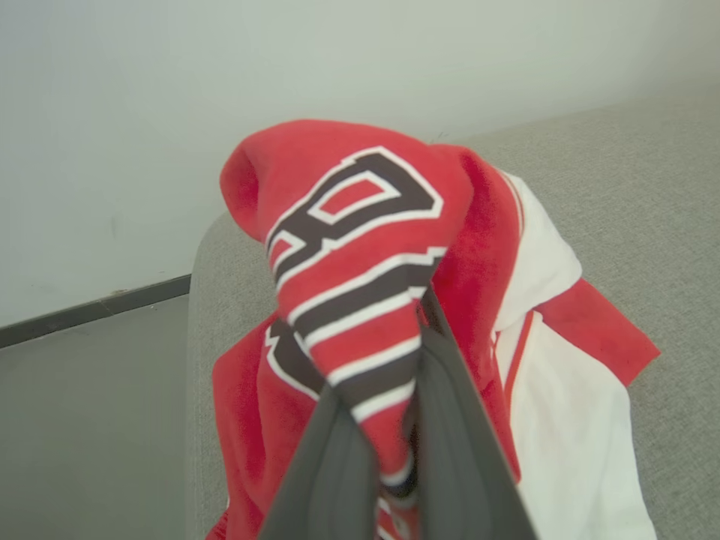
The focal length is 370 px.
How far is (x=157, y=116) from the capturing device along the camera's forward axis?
0.552 metres

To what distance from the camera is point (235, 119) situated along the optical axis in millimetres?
588

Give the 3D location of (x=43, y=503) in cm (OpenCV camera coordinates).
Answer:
(-47.2, 34.8, 54.7)

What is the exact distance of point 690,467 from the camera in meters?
0.170

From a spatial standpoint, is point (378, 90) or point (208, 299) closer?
point (208, 299)

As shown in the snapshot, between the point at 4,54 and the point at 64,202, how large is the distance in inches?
8.65

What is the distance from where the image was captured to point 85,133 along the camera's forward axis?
0.536 metres

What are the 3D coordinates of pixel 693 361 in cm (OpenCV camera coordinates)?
(19.3, 5.3, 19.9)

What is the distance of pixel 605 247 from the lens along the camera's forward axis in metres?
0.264

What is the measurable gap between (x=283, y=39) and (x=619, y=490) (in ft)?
2.013

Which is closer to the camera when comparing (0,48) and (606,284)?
(606,284)

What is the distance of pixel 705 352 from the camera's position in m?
0.201

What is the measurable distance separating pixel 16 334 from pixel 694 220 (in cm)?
105.7

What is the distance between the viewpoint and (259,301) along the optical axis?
285 mm

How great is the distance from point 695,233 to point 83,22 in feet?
2.224

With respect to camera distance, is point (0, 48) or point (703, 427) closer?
point (703, 427)

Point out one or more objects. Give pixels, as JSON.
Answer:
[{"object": "red jersey", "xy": [349, 217]}]

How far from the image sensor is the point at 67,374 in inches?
27.08
